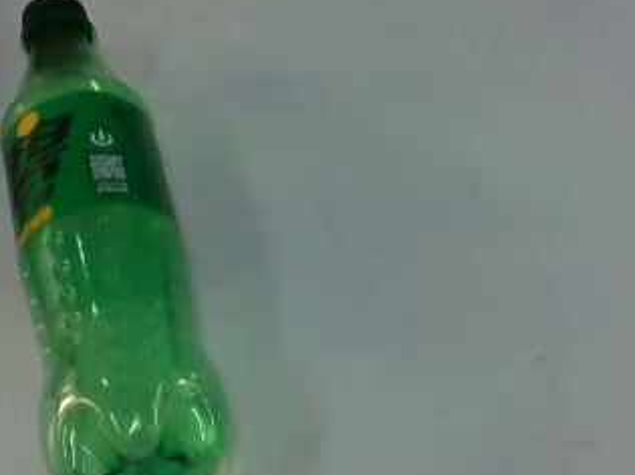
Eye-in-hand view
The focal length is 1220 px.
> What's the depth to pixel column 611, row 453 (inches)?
about 17.3 in
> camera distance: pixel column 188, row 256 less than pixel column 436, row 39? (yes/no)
yes
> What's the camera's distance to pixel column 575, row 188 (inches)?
about 20.4 in
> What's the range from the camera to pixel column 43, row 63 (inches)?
about 20.1 in
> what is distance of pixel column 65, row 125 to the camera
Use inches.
about 18.3 in
